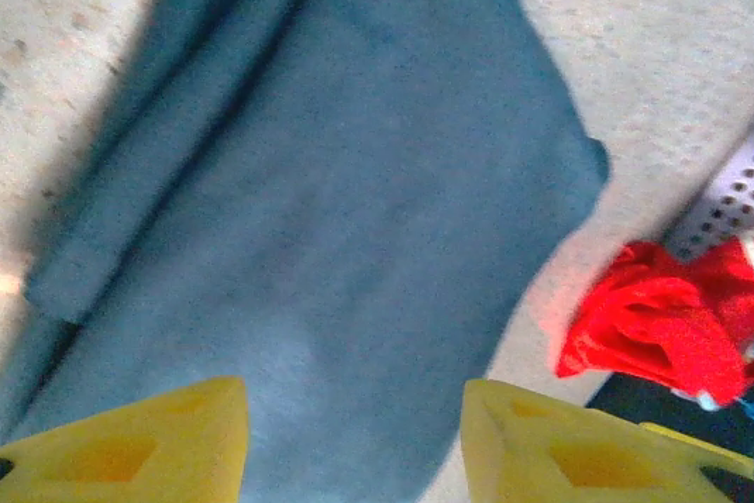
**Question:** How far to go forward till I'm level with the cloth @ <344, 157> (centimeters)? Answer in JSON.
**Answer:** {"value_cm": 8.3}

